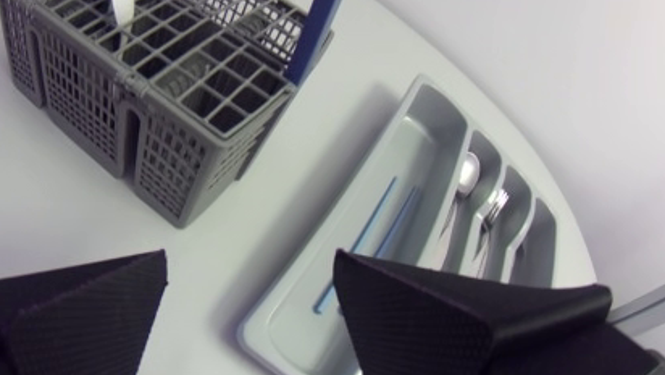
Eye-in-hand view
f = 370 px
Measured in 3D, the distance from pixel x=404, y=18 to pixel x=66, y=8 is 606 millimetres.
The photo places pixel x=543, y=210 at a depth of 444 millimetres.
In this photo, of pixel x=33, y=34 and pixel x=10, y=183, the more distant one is pixel x=10, y=183.
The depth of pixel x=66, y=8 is 152 millimetres.
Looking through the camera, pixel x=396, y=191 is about 383 millimetres away.
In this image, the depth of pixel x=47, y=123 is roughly 227 millimetres.
